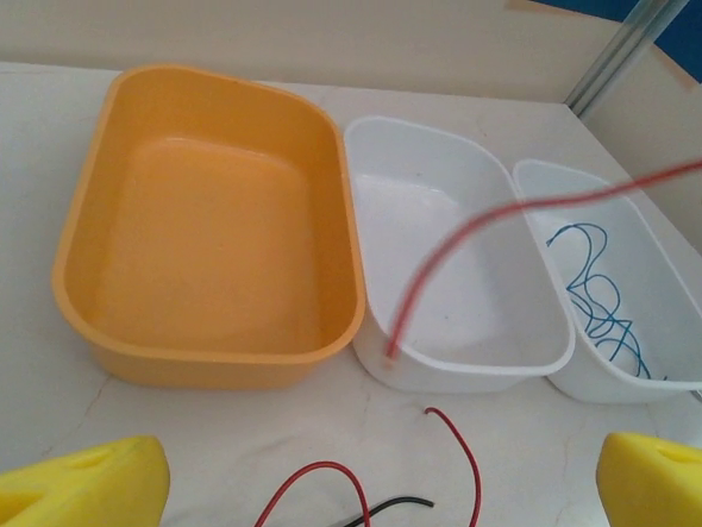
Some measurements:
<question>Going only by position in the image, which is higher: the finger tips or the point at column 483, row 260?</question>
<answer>In the image, the point at column 483, row 260 appears higher than the finger tips.</answer>
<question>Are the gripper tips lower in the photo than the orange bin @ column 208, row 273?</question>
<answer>Yes.</answer>
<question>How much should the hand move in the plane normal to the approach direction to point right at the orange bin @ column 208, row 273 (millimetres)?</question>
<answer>The gripper should go 119 millimetres to the left and 62 millimetres down.</answer>
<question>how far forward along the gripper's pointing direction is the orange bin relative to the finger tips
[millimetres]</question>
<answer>I'd say 228 millimetres.</answer>
